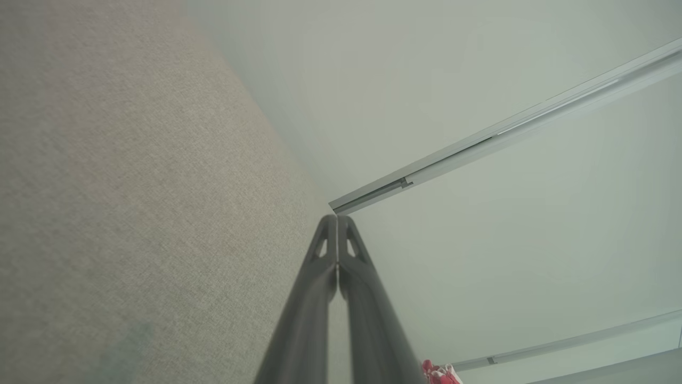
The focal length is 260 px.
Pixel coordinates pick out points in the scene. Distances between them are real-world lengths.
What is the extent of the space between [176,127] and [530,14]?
2.350 feet

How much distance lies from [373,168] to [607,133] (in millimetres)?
616

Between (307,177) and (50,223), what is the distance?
333mm

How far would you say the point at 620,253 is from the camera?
2.709ft

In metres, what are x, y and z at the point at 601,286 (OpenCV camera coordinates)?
(0.943, 0.292, 0.901)

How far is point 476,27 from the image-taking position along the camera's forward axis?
553 millimetres

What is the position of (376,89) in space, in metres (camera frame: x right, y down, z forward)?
(0.088, -0.282, 0.637)

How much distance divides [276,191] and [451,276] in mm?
828

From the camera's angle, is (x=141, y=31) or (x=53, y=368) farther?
(x=141, y=31)

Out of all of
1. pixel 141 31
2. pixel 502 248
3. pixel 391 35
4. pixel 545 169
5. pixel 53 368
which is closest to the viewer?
pixel 53 368

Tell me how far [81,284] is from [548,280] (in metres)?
1.19

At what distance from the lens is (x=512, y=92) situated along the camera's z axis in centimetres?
61.9

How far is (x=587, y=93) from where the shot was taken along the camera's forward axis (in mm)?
603

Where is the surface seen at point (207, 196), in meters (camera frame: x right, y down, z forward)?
(-0.111, -0.007, 0.219)

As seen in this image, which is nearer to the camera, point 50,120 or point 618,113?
point 50,120

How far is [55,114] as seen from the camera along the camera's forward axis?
0.14 m

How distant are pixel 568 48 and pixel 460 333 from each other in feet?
3.42

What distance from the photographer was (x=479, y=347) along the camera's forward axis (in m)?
1.13

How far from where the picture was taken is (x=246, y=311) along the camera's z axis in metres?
0.21

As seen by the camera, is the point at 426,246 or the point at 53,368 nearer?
the point at 53,368

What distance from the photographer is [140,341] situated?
140 mm

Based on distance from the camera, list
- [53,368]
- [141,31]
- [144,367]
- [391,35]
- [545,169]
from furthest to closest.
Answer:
[545,169] → [391,35] → [141,31] → [144,367] → [53,368]

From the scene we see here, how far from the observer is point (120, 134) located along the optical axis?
173 mm
